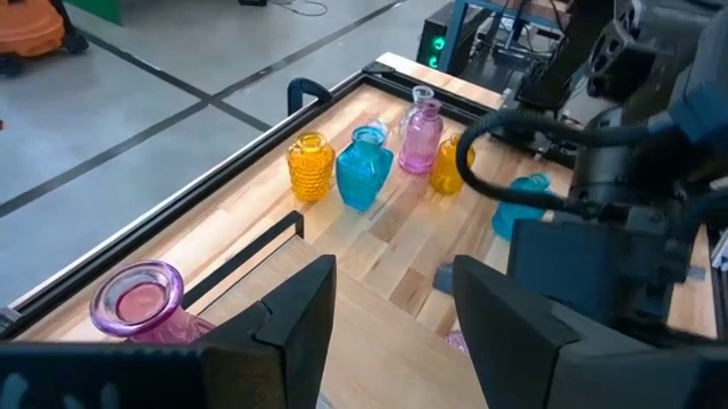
[request] What's the overall length of the amber vase seen at (309, 157) in m?
[reply] 0.104 meters
[request] Is the amber vase seen at (309, 157)'s width under 0.037 meters? Yes or no?
[reply] no
[request] gripper aperture needed for the small teal vase seen at (365, 159) in m?
[reply] 0.079 meters
[request] What is the distance between the camera and the small teal vase seen at (365, 159) in m?
[reply] 0.517 meters
[request] the amber vase seen at (309, 157) or the pink vase seen at (138, 312) nearer to camera
[reply] the pink vase
